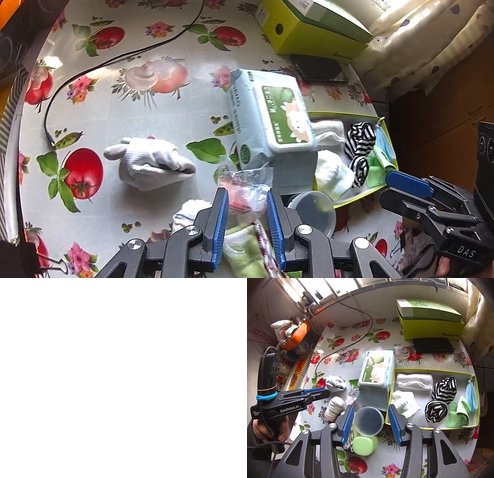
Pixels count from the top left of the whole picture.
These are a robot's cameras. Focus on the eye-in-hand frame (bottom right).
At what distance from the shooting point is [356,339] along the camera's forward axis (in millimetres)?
434

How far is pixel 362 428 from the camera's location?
200 mm

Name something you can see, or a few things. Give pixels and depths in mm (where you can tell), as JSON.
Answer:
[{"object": "green soap case", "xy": [365, 445], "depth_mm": 178}, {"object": "green sock", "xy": [459, 414]}, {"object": "wipes pack", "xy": [376, 370], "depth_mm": 239}, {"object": "white gauze roll", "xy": [415, 379], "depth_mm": 235}, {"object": "clear round lid", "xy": [369, 420]}, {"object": "black phone", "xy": [433, 345], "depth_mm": 275}]

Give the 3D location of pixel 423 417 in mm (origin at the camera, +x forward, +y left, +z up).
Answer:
(208, -138, -92)

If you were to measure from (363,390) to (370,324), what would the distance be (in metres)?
0.403

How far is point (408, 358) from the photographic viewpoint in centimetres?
29.9

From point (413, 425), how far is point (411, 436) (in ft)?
0.047

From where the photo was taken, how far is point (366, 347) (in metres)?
0.385

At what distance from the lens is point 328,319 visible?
46.4 centimetres

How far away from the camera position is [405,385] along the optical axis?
0.791 ft

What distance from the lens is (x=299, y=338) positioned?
43.1 cm

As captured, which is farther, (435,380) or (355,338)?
(355,338)

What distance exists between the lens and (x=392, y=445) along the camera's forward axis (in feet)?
0.683

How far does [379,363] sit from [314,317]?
575mm

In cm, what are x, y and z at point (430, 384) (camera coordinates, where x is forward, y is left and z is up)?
(22.1, -16.4, -0.6)

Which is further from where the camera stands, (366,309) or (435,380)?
(366,309)

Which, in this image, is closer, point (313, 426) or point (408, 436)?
point (408, 436)

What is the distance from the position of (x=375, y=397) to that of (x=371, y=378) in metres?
0.051
